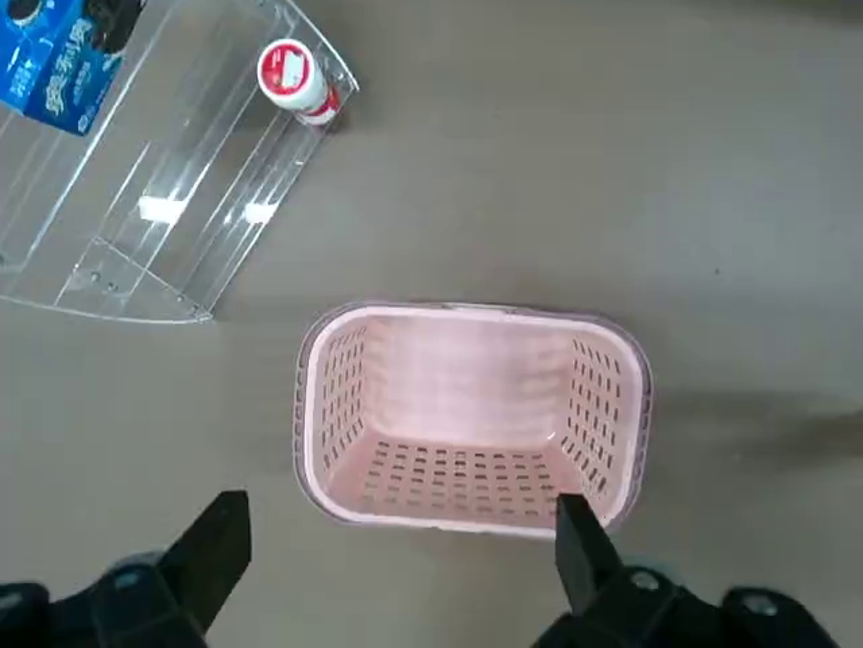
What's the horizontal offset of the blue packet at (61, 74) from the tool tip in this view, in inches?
9.7 to the left
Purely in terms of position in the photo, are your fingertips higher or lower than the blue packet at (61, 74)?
lower
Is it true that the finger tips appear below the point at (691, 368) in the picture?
yes
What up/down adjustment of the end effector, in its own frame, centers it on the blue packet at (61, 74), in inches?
7.8 up
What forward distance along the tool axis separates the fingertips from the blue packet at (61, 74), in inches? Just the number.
8.5
